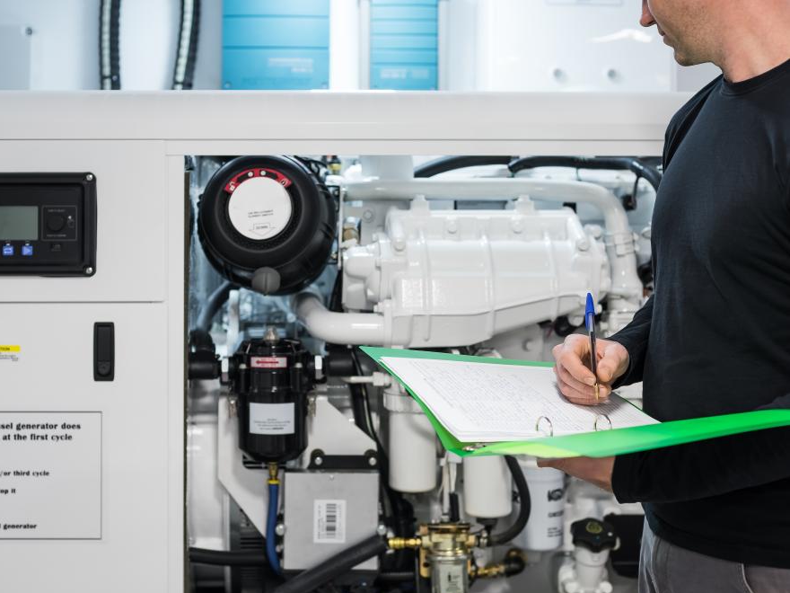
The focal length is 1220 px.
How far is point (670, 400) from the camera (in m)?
1.52
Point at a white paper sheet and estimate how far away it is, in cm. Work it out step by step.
Location: (504, 401)
Edge pixels: (382, 360), (654, 422)
Size in pixels = √((654 − 382)² + (422 − 360)²) = 279 px
True size ≈ 33.1 cm
Distance = focal length × true size / size in pixels = 1220 × 33.1 / 279 = 144.7 cm
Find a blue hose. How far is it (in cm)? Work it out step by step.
Location: (272, 526)
Edge pixels: (272, 482), (274, 572)
Size in pixels = √((274 − 272)² + (572 − 482)²) = 90 px
True size ≈ 15.9 cm
Distance = focal length × true size / size in pixels = 1220 × 15.9 / 90 = 215.5 cm
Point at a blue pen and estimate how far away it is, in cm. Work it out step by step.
Location: (593, 341)
Edge pixels: (588, 293), (598, 400)
Size in pixels = √((598 − 588)² + (400 − 293)²) = 107 px
True size ≈ 13.0 cm
Distance = focal length × true size / size in pixels = 1220 × 13.0 / 107 = 148.2 cm
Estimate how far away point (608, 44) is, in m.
2.46
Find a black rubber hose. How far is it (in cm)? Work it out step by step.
Location: (592, 165)
Edge pixels: (511, 162), (660, 172)
Size in pixels = √((660 − 511)² + (172 − 162)²) = 149 px
True size ≈ 27.1 cm
Distance = focal length × true size / size in pixels = 1220 × 27.1 / 149 = 221.9 cm
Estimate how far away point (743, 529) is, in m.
1.47
